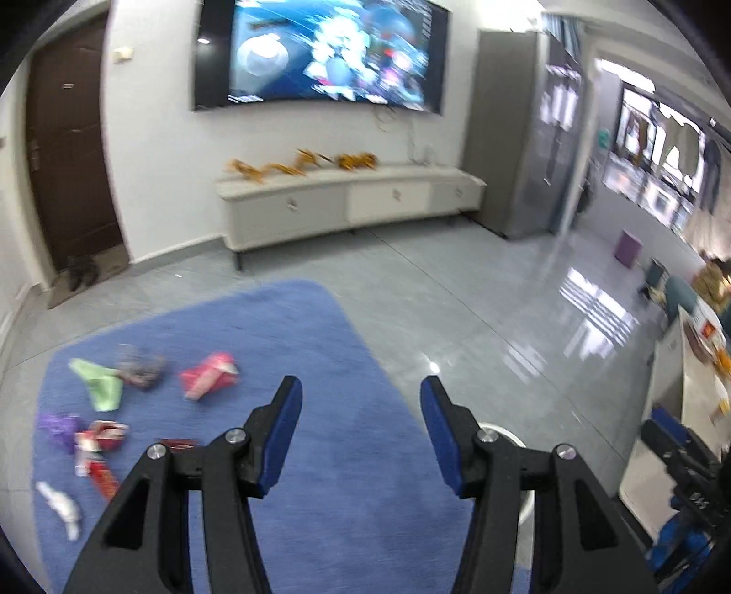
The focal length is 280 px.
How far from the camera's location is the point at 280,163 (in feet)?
4.443

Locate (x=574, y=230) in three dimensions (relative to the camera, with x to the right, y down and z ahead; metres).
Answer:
(2.700, -0.991, 2.703)

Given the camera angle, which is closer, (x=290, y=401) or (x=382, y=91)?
(x=290, y=401)

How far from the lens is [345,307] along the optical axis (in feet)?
3.877

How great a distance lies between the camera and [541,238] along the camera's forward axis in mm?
2174

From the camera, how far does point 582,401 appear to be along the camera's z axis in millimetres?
846

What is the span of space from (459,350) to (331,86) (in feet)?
4.747

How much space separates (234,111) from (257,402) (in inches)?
55.47

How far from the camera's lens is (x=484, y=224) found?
2.050m

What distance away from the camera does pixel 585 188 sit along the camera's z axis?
221.0 cm

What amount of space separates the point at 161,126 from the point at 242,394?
1.398m

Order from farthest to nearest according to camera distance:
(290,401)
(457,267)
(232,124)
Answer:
(457,267) → (232,124) → (290,401)

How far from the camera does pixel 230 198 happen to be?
3.533 feet

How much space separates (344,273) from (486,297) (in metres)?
0.733

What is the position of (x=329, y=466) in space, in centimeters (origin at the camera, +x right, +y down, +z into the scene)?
(-3.3, 16.5, 25.8)

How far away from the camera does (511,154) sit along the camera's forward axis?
159.6 cm

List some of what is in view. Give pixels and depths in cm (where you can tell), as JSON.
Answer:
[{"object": "green wrapper", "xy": [101, 384]}, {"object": "white counter", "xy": [695, 384]}, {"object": "red wrapper", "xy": [208, 376], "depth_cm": 29.4}]

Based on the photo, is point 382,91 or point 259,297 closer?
point 259,297
